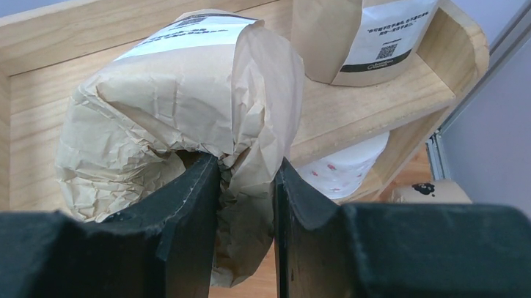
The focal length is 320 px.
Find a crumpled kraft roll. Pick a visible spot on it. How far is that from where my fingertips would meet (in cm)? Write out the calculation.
Where the fingertips would meet: pixel (245, 158), depth: about 14.9 cm
Crumpled kraft roll: pixel (177, 93), depth: about 11.7 cm
Ahead = object depth - fingertip depth = 11.7 - 14.9 = -3.2 cm
Right of the fingertips: about -2.4 cm
Down from the fingertips: about -2.8 cm
Straight-line distance = sqrt(ahead^2 + right^2 + down^2) = sqrt((-3.2)^2 + (-2.4)^2 + (-2.8)^2) = 4.9 cm
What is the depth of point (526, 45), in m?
0.519
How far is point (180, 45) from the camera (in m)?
0.130
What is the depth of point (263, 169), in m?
0.122
